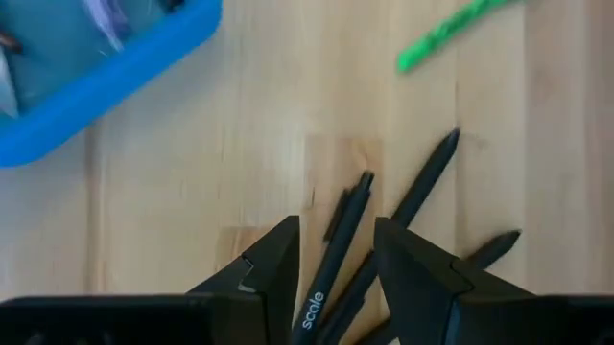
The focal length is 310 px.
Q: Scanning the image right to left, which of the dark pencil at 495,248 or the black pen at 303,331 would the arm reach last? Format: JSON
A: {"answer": "the black pen"}
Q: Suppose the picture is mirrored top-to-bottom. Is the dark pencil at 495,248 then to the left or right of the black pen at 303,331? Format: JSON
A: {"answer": "right"}
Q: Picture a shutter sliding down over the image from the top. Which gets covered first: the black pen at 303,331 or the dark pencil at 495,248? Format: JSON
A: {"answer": "the dark pencil"}
